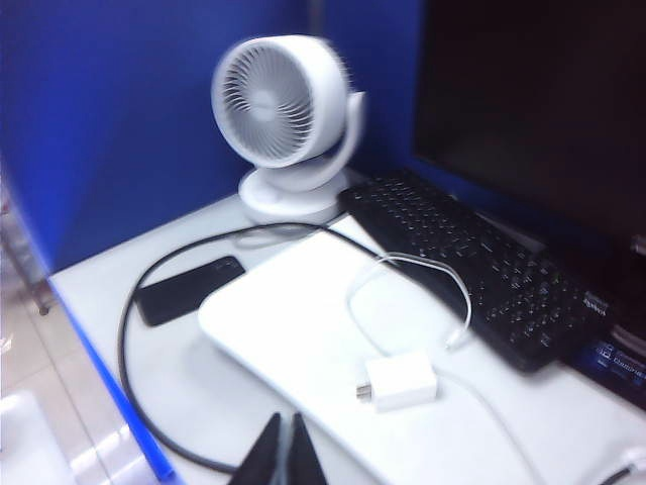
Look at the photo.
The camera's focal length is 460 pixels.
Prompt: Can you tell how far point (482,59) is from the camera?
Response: about 0.506 metres

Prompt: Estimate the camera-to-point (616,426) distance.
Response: about 0.469 metres

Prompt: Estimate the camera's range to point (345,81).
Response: about 0.694 metres

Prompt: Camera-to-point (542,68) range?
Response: about 0.462 metres

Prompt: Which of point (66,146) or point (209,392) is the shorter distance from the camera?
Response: point (209,392)

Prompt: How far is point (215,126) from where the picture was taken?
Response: about 0.800 metres

